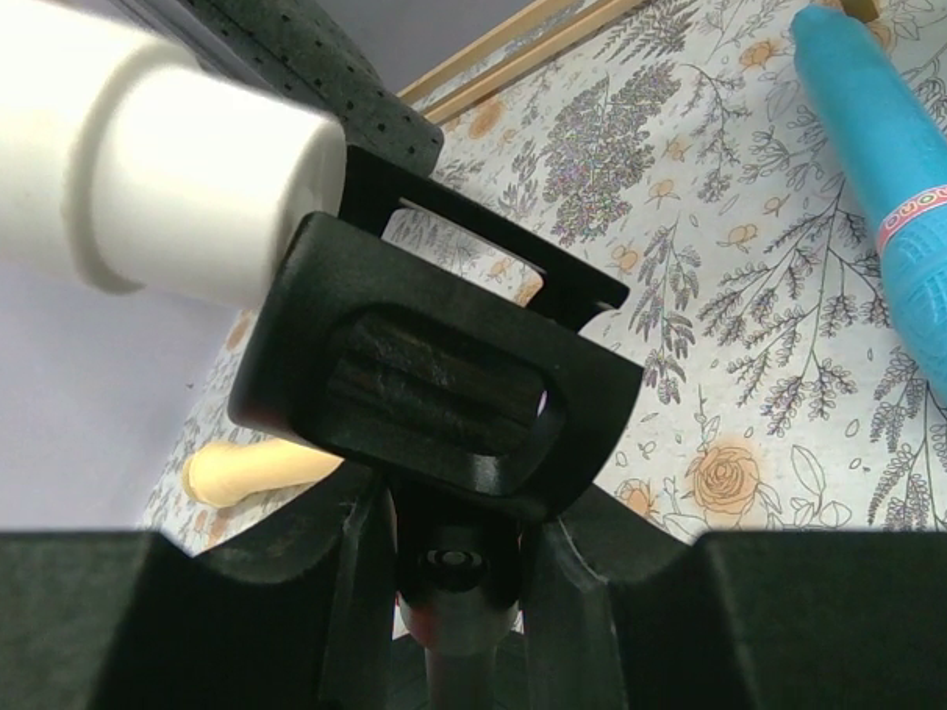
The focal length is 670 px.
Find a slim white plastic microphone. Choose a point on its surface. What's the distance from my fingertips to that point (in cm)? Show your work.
Where the fingertips would meet: at (463, 426), depth ≈ 14.9 cm
Slim white plastic microphone: at (30, 138), depth ≈ 7.2 cm
Ahead = object depth - fingertip depth = 7.2 - 14.9 = -7.7 cm
Right of the fingertips ≈ -4.6 cm
Down from the fingertips ≈ -4.1 cm
Straight-line distance = √(ahead² + right² + down²) = √((-7.7)² + (-4.6)² + (-4.1)²) = 9.9 cm
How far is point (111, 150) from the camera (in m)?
0.074
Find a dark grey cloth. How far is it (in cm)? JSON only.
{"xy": [247, 2], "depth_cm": 36.3}
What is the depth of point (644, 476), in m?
0.280
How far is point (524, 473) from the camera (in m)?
0.083
